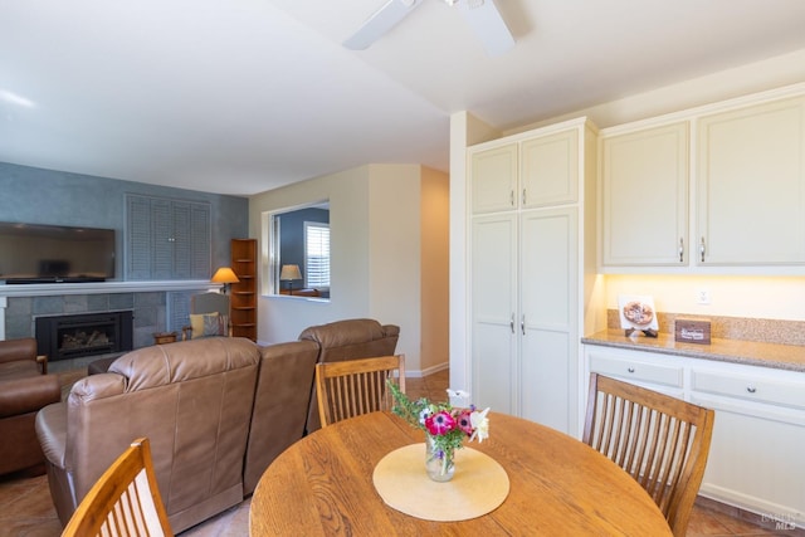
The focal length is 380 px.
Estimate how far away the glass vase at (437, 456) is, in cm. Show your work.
Edge pixels: (425, 438), (454, 473)
Real span ≈ 12.8 cm
Span in the image = √((454 - 425)² + (473 - 438)²) = 45 px
Depth = focal length · real span / span in the image = 380 · 12.8 / 45 = 108.1 cm
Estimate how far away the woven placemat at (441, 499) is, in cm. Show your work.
Edge pixels: (372, 477), (510, 489)
Real span ≈ 38.4 cm
Span in the image = √((510 - 372)² + (489 - 477)²) = 139 px
Depth = focal length · real span / span in the image = 380 · 38.4 / 139 = 105.0 cm
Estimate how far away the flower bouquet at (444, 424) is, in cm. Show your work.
Edge pixels: (391, 409), (489, 409)
Real span ≈ 27.0 cm
Span in the image = 489 - 391 = 98 px
Depth = focal length · real span / span in the image = 380 · 27.0 / 98 = 104.7 cm
